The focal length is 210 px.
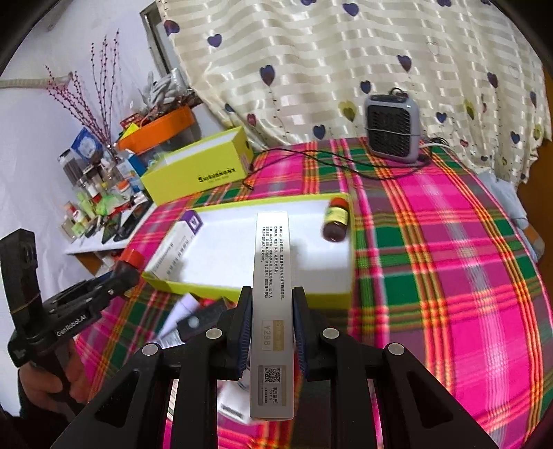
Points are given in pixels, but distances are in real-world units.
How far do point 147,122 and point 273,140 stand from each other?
414 millimetres

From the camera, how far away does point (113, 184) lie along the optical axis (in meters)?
0.711

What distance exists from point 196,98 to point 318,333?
0.844 m

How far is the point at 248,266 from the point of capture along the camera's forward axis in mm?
269

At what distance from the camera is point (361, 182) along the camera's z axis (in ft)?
1.113

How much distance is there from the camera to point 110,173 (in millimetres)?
720

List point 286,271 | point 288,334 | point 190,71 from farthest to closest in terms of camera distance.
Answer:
point 190,71 > point 286,271 > point 288,334

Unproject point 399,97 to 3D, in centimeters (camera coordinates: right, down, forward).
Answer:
(22.7, -25.6, 27.9)

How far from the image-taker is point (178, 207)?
46.8 cm

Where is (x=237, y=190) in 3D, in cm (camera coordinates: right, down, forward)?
(-7.9, -9.9, 43.5)

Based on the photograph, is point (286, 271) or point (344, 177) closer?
point (286, 271)

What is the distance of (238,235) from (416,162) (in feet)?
1.220

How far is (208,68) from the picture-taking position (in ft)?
1.606

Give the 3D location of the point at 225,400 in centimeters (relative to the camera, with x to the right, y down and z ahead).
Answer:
(-3.7, 12.2, 12.2)

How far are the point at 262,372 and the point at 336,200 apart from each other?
0.758 feet

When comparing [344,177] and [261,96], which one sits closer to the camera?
[344,177]

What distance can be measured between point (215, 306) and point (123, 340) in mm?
183

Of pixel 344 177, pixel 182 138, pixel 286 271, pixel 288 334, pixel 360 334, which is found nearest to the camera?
pixel 288 334

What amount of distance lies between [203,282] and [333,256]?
0.563 feet

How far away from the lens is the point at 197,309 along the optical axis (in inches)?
8.57

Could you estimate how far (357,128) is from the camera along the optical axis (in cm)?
59.6

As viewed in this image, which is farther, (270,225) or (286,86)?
(286,86)

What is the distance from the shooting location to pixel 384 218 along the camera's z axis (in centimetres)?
26.6
